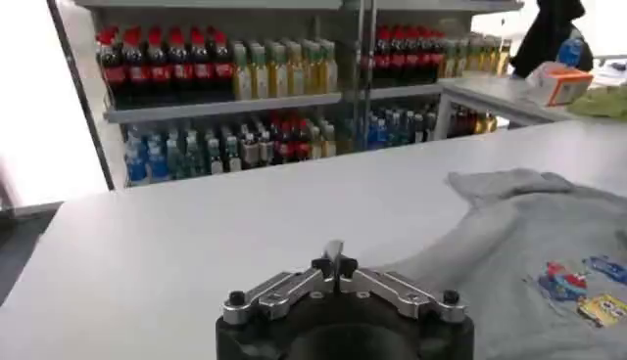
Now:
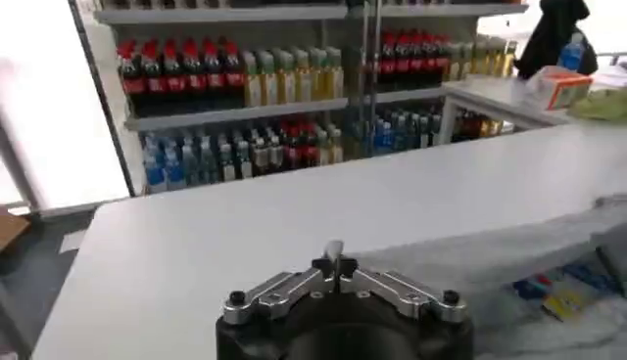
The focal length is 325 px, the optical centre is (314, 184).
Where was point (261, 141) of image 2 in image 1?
[250, 136]
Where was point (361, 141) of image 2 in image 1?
[355, 137]
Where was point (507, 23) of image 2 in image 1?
[502, 22]
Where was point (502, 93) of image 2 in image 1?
[500, 90]
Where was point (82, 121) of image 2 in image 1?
[60, 113]
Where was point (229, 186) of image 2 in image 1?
[216, 180]
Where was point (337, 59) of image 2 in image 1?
[331, 52]
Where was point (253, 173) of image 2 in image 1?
[242, 168]
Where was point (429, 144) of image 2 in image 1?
[424, 140]
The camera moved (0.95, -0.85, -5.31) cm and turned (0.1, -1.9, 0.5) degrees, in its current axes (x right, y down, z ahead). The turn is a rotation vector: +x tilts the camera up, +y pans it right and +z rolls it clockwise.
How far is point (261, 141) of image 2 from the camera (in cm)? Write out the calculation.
In image 1: (250, 136)
Lens distortion: small
Corrected for the turn = (250, 136) rotated by (-0.1, 1.9, -0.5) degrees = (261, 137)
Parallax in y = 137 − 141 = -4 px, too small to triangulate
Depth ≈ 137.7 cm
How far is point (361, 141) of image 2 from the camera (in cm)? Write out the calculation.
In image 1: (355, 137)
Lens distortion: small
Corrected for the turn = (355, 137) rotated by (-0.1, 1.9, -0.5) degrees = (366, 137)
Parallax in x = 366 − 361 = 5 px, too small to triangulate
Depth ≈ 144.0 cm
